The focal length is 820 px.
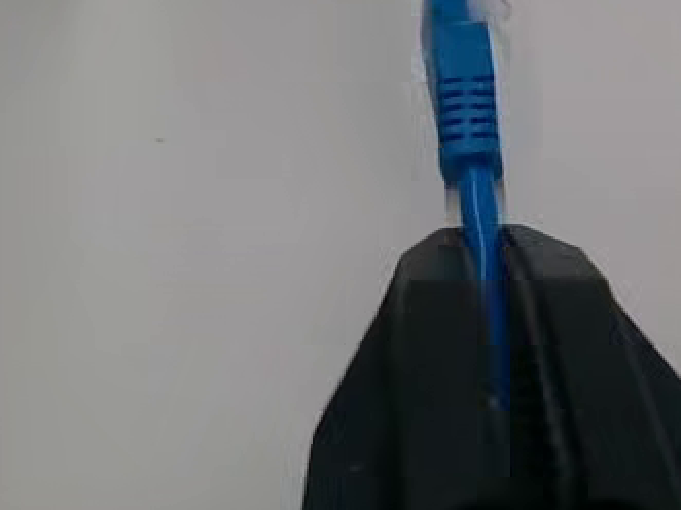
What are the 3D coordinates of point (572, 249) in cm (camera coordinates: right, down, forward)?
(2.6, -0.1, 8.8)

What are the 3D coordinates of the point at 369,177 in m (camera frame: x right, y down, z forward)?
(0.004, -0.012, 0.121)

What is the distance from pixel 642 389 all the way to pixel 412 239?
0.054 meters

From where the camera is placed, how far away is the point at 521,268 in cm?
8.2

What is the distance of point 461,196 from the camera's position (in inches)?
4.00

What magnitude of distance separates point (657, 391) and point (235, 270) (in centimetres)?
6.5

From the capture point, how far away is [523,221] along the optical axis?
117 millimetres

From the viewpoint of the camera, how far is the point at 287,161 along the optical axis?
0.405ft

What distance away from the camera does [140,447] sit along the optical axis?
10.9 cm

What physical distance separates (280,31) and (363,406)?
0.082m

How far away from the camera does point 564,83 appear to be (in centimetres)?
12.6

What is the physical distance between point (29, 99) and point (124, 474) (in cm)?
6.4

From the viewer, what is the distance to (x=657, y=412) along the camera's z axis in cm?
6.6

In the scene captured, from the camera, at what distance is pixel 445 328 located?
0.233ft

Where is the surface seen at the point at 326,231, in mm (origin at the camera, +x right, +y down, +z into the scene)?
(-2, -4, 118)

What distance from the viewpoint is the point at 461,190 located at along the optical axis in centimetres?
10.2
